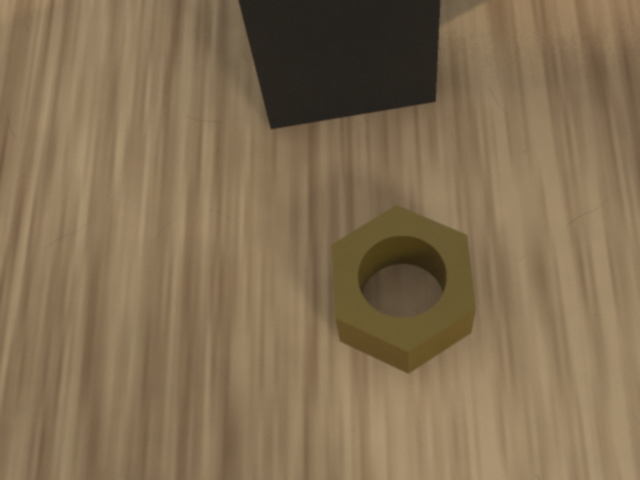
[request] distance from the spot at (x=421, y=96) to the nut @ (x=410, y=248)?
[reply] around 57mm
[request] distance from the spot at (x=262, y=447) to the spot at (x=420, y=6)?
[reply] around 131mm
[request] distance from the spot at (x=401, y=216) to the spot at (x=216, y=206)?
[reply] around 64mm
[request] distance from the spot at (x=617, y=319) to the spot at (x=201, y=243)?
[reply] around 127mm
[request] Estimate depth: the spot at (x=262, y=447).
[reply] around 272mm
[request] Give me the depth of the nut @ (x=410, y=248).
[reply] around 280mm
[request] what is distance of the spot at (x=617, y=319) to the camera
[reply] around 278mm
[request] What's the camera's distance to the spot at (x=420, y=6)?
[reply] around 268mm
